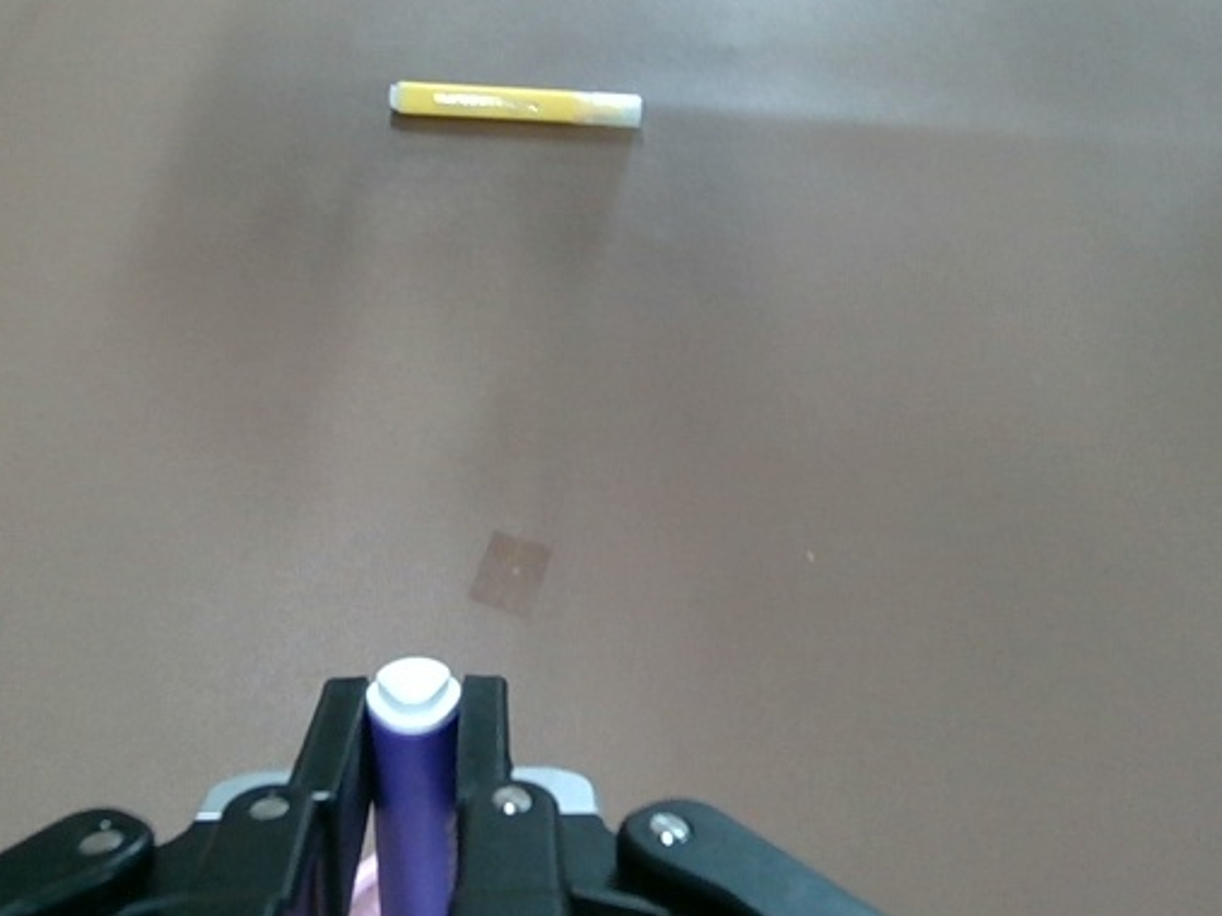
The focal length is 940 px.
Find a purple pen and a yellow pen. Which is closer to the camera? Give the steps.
Purple pen: at (410, 700), depth ≈ 14.3 cm
Yellow pen: at (471, 102), depth ≈ 50.5 cm
Comparison: 14.3 < 50.5
Closer: purple pen
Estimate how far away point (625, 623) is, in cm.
34.5
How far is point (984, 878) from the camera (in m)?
0.297
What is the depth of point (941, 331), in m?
0.423
